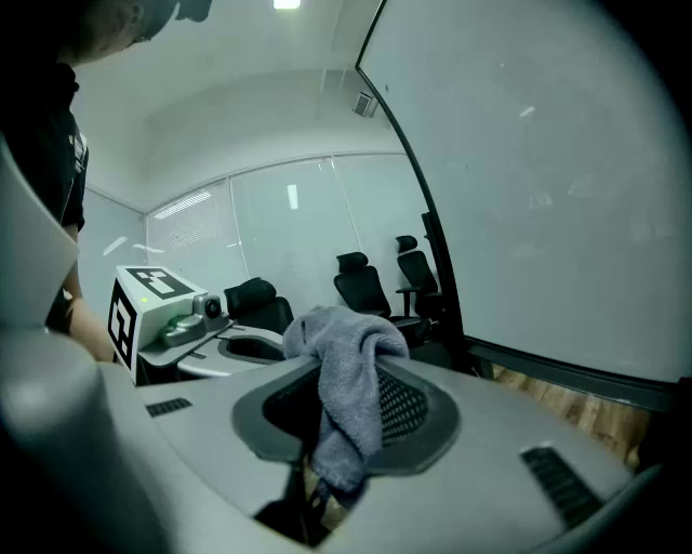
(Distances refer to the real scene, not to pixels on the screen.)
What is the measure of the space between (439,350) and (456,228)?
778 millimetres

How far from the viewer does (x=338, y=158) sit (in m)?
1.597

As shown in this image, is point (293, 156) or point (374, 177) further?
point (374, 177)

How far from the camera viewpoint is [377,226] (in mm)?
1674

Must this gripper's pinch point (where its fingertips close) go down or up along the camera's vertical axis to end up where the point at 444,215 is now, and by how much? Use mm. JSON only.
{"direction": "up", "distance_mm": 177}

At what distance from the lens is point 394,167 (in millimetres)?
1746

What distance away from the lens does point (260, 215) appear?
141.4cm

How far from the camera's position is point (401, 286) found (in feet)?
5.643

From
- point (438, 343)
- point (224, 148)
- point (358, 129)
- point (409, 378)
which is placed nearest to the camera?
point (409, 378)

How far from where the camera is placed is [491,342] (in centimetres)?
23.3

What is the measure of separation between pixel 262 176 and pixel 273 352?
1.842m

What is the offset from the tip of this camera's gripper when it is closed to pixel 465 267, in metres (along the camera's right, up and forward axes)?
(0.251, 0.065, 0.182)

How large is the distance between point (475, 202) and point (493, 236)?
6.8cm

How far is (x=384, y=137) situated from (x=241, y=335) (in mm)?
2482

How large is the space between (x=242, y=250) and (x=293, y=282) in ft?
1.889

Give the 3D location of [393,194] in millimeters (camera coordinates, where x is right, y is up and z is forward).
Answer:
(543, 918, 1727)

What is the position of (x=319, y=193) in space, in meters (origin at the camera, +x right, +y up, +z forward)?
(-0.268, 0.822, 1.546)

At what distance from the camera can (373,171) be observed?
1.684m

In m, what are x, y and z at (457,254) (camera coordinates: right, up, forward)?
(0.233, 0.040, 0.299)

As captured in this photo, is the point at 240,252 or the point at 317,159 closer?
the point at 240,252

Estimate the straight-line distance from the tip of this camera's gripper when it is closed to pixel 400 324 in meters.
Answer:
0.896

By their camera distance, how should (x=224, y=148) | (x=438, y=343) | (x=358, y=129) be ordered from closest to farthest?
(x=438, y=343)
(x=224, y=148)
(x=358, y=129)

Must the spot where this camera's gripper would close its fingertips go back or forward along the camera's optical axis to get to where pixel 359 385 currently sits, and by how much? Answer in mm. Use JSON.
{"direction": "back", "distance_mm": 31}

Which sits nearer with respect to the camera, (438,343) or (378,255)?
(438,343)

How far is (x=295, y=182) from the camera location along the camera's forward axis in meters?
1.494

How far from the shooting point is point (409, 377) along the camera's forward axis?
65 mm

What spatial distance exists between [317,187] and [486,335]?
173.2 cm
